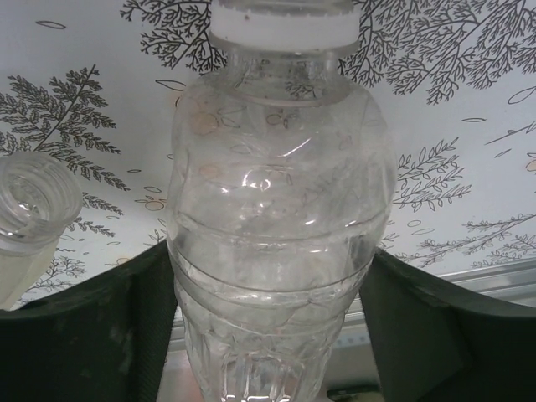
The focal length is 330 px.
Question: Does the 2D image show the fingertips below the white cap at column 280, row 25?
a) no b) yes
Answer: b

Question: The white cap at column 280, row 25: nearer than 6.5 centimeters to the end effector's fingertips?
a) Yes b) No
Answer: b

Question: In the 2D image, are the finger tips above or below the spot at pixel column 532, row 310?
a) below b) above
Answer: b

